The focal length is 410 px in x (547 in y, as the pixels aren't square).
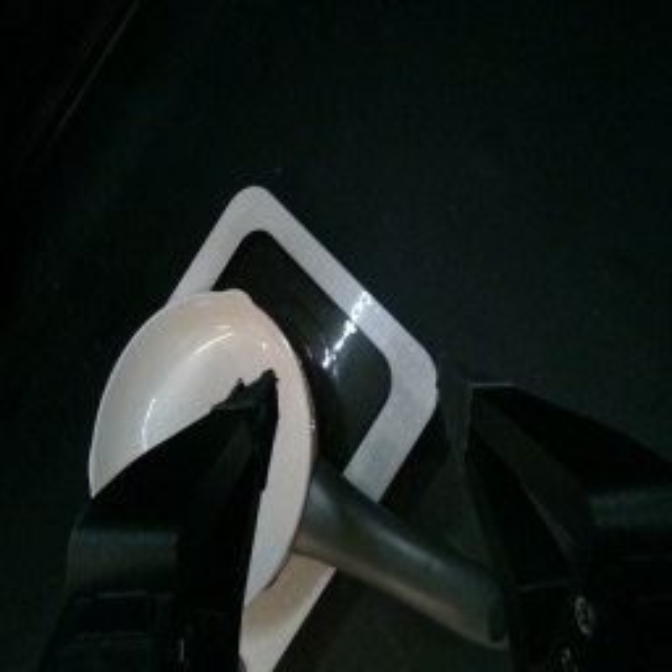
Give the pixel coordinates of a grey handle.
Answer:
(397, 552)

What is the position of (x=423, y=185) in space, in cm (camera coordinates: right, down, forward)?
(5.1, -6.7, 24.6)

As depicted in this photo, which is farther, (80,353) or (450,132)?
(80,353)

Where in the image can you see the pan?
[190,395]

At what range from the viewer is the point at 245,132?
11.56 inches

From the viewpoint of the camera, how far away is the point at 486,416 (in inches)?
4.26

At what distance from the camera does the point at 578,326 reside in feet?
0.677

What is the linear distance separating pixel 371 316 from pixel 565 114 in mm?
142

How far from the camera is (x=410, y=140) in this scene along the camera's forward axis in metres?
0.255

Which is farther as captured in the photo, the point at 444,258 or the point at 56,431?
the point at 56,431

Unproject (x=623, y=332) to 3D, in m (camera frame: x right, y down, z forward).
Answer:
(0.140, -0.001, 0.201)

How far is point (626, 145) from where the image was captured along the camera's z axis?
0.717 feet

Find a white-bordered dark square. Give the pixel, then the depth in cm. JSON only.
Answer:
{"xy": [355, 329], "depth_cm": 22.2}

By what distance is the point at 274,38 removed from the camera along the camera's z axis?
307 mm

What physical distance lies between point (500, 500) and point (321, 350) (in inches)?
5.11

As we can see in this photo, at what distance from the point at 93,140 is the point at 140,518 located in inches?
13.79

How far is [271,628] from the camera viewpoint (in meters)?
0.208

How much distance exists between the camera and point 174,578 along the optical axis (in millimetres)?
69

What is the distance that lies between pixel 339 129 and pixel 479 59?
0.302ft

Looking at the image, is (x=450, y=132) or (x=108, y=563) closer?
(x=108, y=563)
